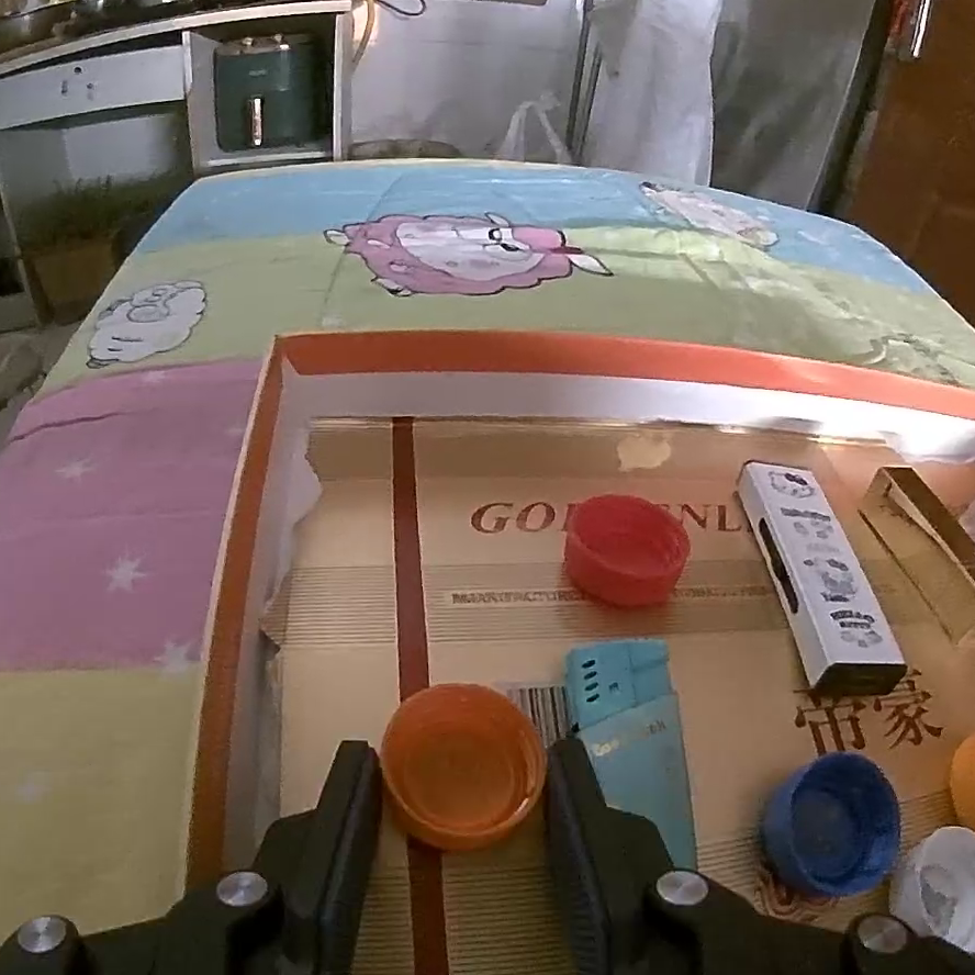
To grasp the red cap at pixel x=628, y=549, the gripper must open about 2.9 centimeters.
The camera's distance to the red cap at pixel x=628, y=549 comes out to 15.8 centimeters.
